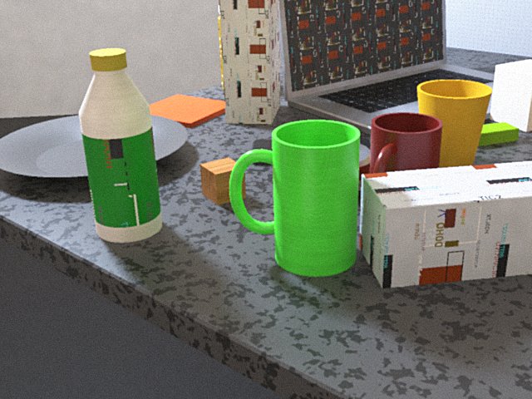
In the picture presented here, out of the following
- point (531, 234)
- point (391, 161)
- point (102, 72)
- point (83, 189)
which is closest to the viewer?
point (531, 234)

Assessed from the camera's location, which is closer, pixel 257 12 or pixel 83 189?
pixel 83 189

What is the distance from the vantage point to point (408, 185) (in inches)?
20.57

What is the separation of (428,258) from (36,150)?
1.700 ft

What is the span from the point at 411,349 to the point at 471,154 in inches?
13.55

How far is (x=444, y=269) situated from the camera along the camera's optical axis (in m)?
0.514

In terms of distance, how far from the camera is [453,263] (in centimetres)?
51.3

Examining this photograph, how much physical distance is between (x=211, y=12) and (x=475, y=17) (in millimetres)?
2412

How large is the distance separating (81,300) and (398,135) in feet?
4.999

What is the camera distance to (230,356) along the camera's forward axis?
470 millimetres

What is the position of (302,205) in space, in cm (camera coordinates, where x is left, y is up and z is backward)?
(-2.8, -0.5, -51.1)

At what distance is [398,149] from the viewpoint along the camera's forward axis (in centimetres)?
60.3

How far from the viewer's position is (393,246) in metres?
0.500

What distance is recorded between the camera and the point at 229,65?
0.877 m

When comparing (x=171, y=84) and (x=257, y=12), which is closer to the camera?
(x=257, y=12)

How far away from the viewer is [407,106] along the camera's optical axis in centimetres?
92.0

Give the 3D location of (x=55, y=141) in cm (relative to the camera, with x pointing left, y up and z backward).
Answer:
(26.8, 7.4, -84.0)
